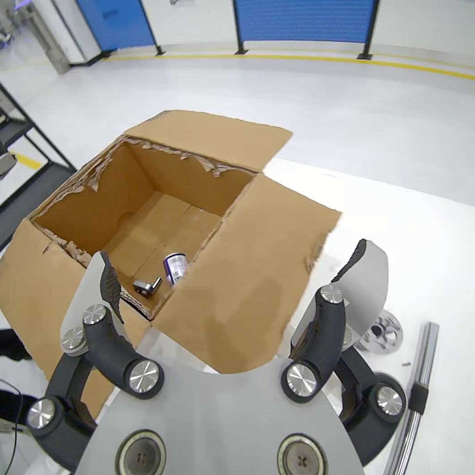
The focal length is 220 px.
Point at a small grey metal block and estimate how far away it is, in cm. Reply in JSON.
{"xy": [146, 287], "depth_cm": 39.0}
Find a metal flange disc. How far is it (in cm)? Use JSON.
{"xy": [382, 334], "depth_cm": 26.8}
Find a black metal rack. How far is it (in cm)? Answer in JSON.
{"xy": [15, 200], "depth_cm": 127.8}
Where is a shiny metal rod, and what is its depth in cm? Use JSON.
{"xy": [423, 364], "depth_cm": 27.2}
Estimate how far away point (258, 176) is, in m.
0.295
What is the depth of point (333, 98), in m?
1.737
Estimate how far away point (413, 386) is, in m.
0.264
